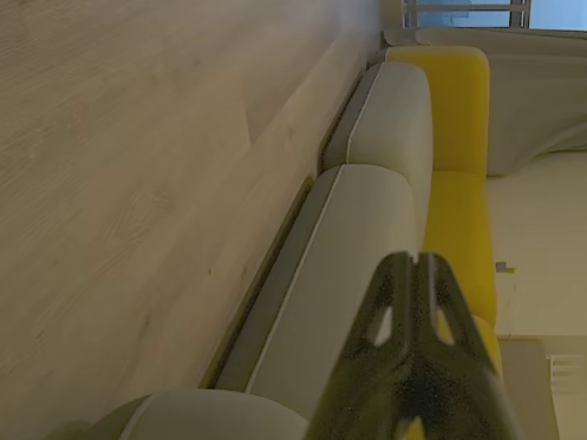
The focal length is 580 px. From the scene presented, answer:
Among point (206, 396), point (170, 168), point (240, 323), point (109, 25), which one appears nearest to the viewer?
point (206, 396)

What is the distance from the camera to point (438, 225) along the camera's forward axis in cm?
264.2

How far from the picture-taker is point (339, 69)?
246.4 centimetres

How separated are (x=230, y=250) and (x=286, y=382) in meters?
0.37

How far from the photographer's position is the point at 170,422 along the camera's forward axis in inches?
29.07

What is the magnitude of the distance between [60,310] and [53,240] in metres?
0.09

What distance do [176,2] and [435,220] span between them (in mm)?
1854

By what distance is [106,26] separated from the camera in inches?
35.20

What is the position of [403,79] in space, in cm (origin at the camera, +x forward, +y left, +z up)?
(263.8, -50.0, 65.9)

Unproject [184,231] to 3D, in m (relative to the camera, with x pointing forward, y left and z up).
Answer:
(1.152, 0.197, -0.020)

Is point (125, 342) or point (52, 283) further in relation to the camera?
point (125, 342)

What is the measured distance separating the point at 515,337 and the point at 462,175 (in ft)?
3.39

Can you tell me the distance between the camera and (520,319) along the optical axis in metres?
2.48

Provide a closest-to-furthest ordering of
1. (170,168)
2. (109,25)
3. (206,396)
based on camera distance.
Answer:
1. (206,396)
2. (109,25)
3. (170,168)

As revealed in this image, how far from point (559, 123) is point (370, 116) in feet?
6.48

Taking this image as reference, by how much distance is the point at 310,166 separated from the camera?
2031 mm

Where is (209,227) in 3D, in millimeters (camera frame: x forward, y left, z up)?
(1255, 167, -13)

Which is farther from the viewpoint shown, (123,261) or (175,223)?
(175,223)

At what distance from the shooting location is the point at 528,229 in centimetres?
307.4

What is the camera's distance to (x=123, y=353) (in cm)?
96.2

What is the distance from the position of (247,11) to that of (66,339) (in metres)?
0.90

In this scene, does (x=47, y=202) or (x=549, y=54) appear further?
(x=549, y=54)

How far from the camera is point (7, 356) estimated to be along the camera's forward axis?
2.416 feet
